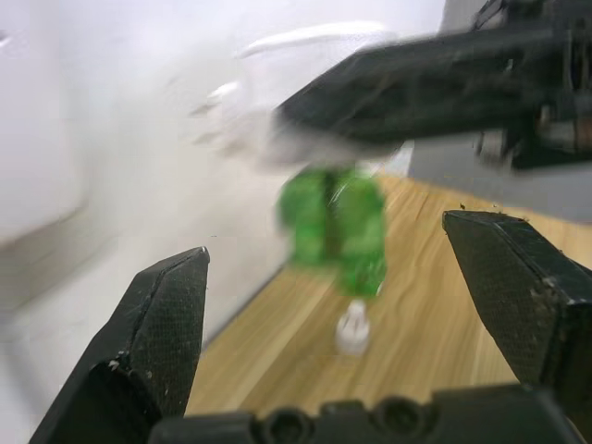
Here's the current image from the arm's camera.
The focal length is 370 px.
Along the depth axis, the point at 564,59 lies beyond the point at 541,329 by 0.027 m.
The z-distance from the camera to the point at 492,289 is 0.079 m.
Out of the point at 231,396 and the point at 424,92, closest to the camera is the point at 424,92.
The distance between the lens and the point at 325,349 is 0.336 m.
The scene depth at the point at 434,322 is 0.370 m.
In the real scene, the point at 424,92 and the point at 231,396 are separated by 0.276 m, point to point.
